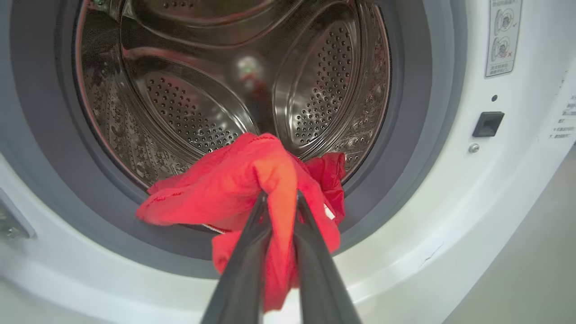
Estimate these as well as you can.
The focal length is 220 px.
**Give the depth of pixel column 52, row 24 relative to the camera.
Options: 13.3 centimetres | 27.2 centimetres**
13.3 centimetres

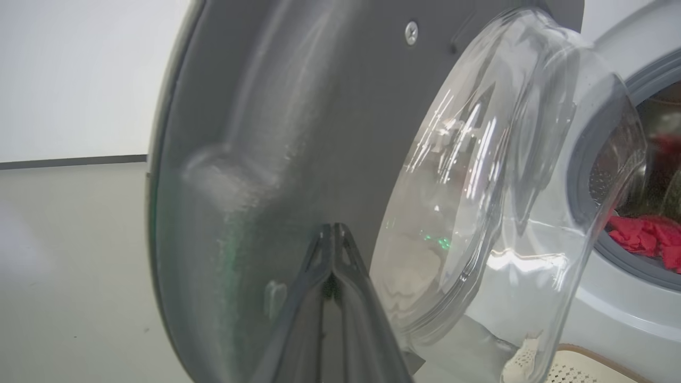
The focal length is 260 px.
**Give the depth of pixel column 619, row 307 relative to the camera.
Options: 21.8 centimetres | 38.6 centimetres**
38.6 centimetres

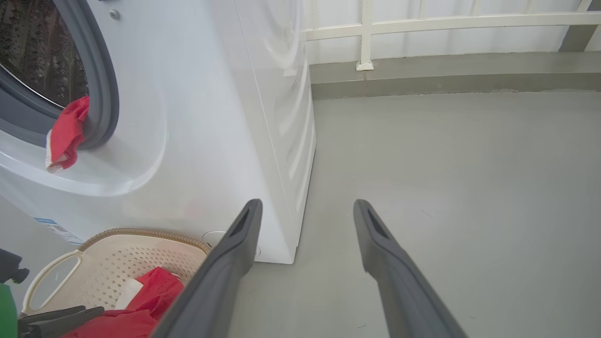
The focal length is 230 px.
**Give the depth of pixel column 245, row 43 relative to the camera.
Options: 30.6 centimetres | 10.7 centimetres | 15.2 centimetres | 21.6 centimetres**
21.6 centimetres

